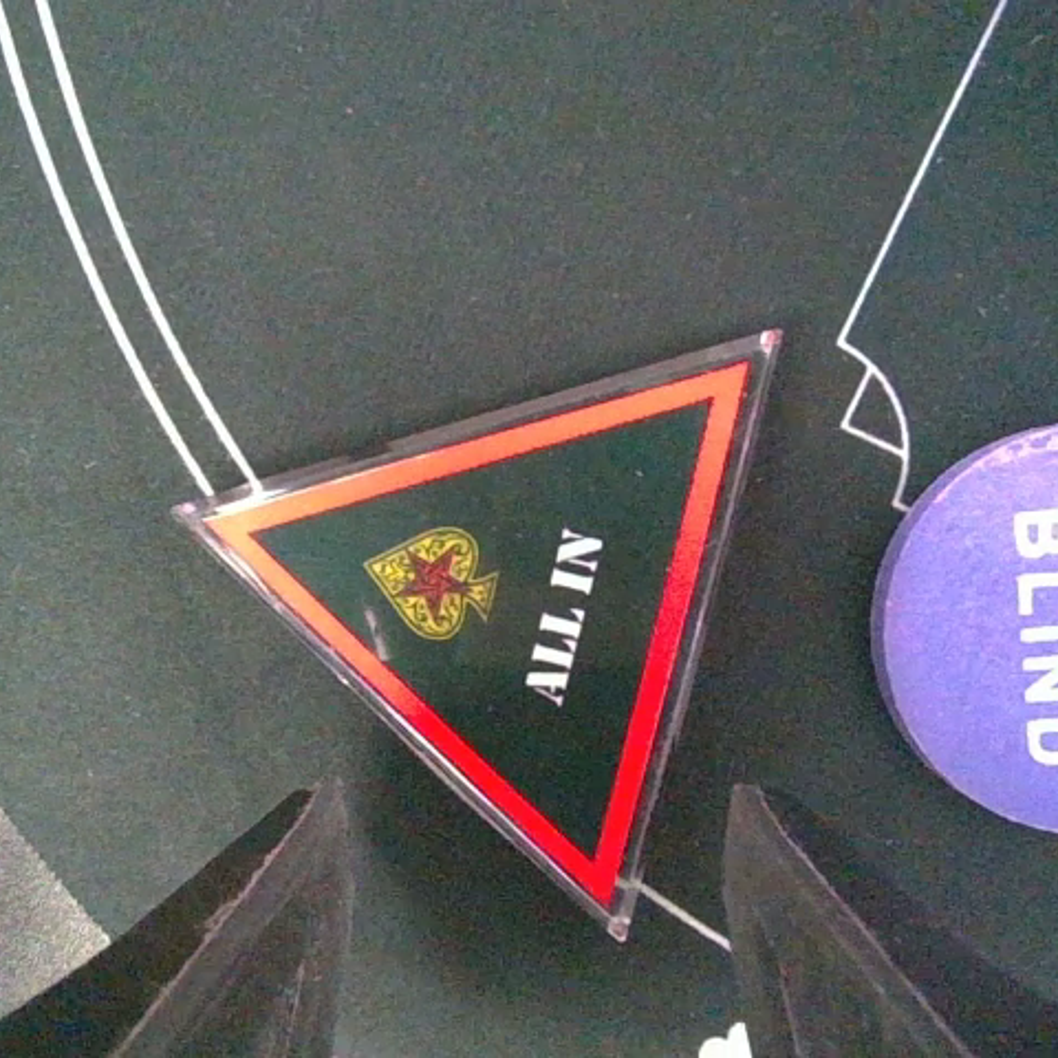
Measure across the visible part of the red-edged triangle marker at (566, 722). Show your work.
Actual size: about 6.4 cm
Edge pixels: (476, 416), (629, 932)
Size in the image = sqrt((629 - 476)^2 + (932 - 416)^2) = 538 px
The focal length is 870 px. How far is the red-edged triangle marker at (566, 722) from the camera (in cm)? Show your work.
Depth = focal length * actual size / size in the image = 870 * 6.4 / 538 = 10.3 cm
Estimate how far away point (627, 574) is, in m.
0.098
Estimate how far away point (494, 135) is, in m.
0.100
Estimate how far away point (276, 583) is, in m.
0.102
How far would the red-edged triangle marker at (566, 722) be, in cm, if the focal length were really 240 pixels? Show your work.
Depth = focal length * actual size / size in the image = 240 * 6.4 / 538 = 2.9 cm
